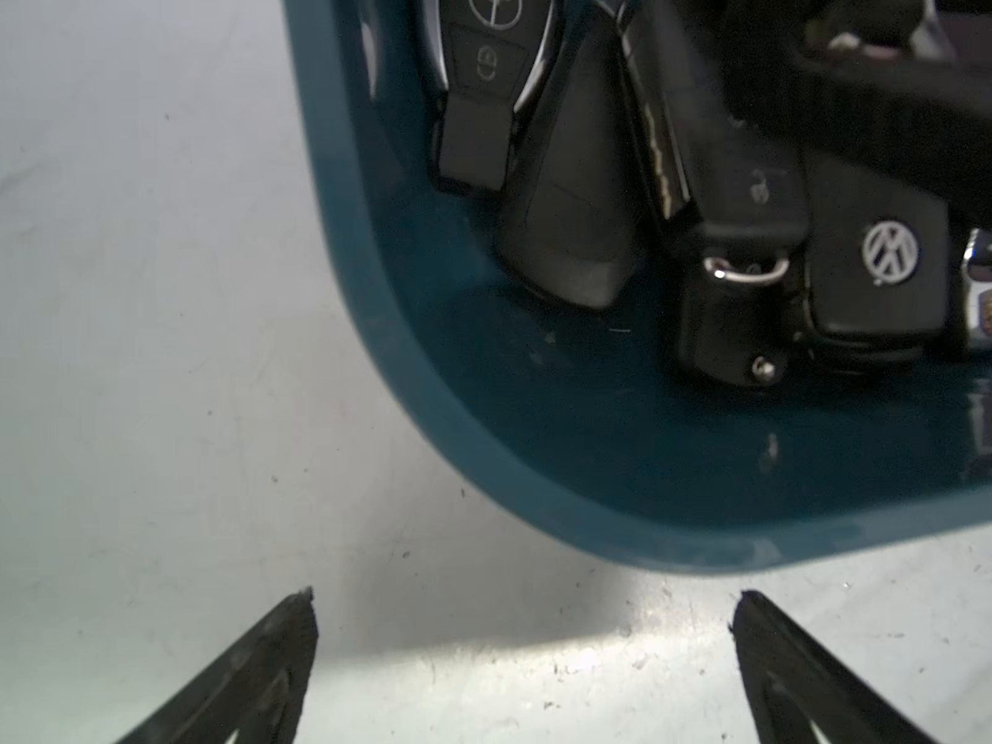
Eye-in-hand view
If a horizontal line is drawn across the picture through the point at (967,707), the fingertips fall above it.
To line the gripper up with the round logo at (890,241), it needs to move 8.2 cm right.
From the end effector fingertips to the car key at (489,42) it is 11.9 cm.
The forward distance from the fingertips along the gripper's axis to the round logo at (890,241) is 2.9 cm.
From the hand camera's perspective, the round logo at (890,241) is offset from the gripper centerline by 7.1 cm up.
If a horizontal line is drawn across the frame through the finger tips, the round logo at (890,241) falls above it.
